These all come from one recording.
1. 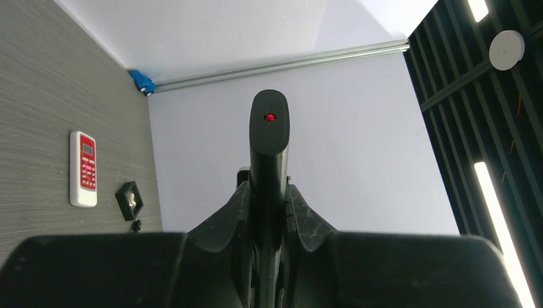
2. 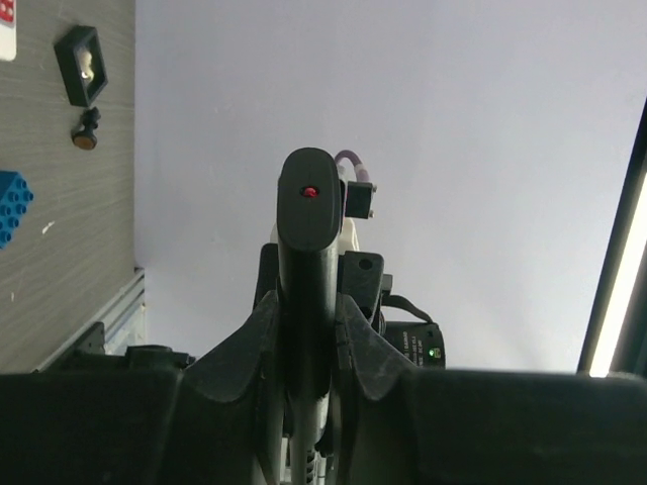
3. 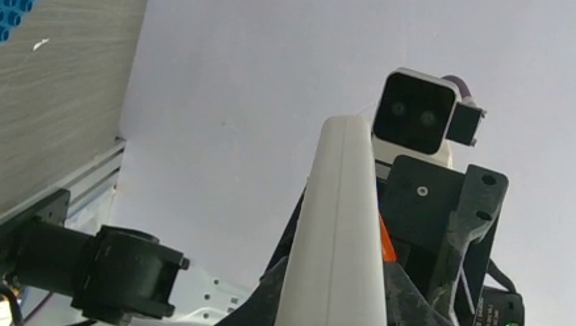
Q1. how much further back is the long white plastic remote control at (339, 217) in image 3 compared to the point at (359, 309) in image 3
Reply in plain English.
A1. About 25 mm.

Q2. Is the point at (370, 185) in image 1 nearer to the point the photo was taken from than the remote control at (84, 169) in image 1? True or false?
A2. False

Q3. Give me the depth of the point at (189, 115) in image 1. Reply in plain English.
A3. Around 932 mm.

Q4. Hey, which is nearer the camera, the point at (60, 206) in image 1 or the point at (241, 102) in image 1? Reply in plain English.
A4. Should be the point at (60, 206) in image 1.

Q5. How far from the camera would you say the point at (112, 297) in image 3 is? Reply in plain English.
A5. It's 523 mm away.

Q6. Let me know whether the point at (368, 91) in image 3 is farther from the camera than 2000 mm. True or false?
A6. False

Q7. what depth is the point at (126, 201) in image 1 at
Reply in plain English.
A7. Maybe 609 mm.

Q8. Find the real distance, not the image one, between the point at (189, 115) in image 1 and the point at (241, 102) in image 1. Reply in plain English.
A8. 181 mm

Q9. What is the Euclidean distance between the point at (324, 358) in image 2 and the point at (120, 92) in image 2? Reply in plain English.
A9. Straight line: 669 mm.

